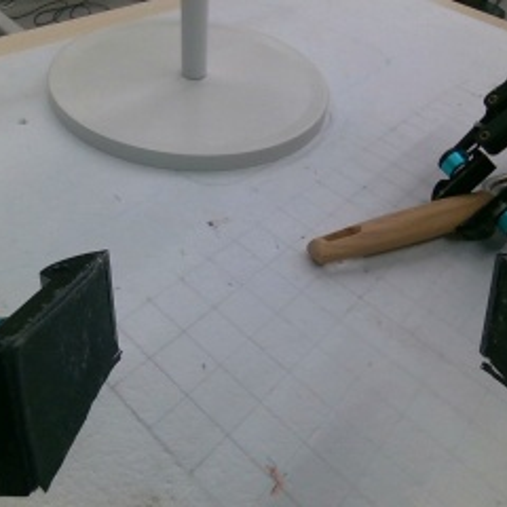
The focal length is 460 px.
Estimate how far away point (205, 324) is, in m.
0.21
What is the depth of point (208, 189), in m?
0.28
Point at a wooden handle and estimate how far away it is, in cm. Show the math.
Pixel: (425, 222)
Edges: (396, 211), (405, 244)
Size in pixels = √((405 - 396)² + (244 - 211)²) = 34 px
Real size ≈ 1.9 cm
Depth = focal length · real size / size in pixels = 460 · 1.9 / 34 = 25.7 cm
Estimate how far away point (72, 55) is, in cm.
34.8
